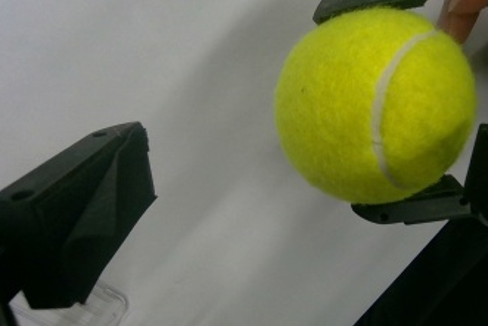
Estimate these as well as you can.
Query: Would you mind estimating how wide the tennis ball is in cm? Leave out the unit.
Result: 5.8
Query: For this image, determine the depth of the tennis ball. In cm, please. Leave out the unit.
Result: 8.8
